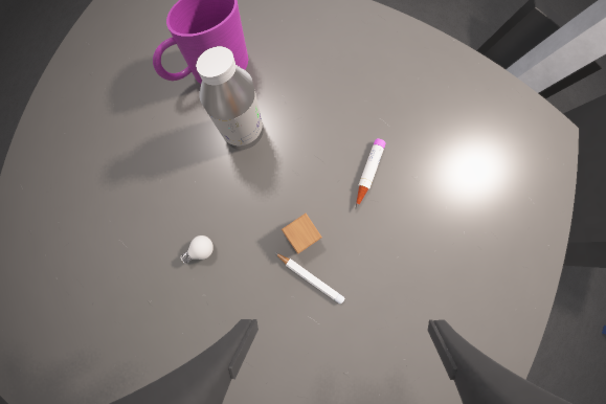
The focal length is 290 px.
how far is the mug located at (199, 19) in front of gripper along the direction its pointing
21.7 centimetres
how far is the bulb located at (198, 249) in front of gripper along the direction its pointing
17.9 centimetres
how far is the pencil located at (311, 278) in front of gripper along the direction its pointing
20.7 centimetres
how far is the marker located at (369, 170) in front of gripper along the direction its pointing
24.8 centimetres
how far is the bottle located at (229, 98) in front of gripper along the direction its pointing
13.6 centimetres
how far is the block located at (301, 233) in front of gripper along the direction its pointing
19.8 centimetres
Would the gripper have to move left or right to meet the block located at (301, 233)?
left
